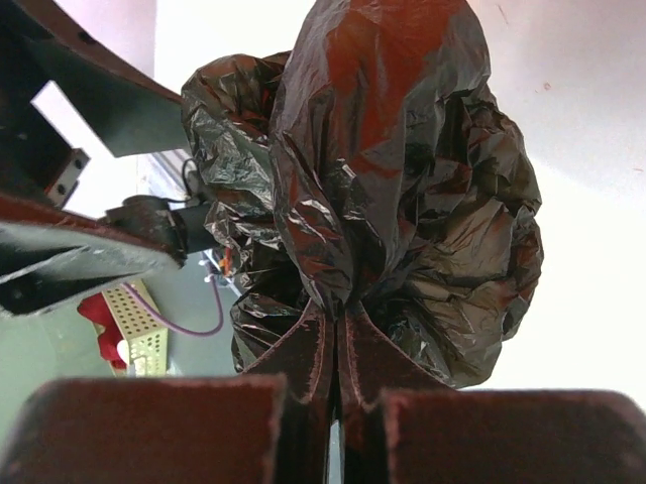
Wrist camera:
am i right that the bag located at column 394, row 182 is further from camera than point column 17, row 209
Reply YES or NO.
NO
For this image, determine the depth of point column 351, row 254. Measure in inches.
4.7
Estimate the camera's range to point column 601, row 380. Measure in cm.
28.2
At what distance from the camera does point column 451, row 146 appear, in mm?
146
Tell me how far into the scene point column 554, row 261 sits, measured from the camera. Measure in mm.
289
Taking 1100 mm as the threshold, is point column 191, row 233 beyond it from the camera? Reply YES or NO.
NO
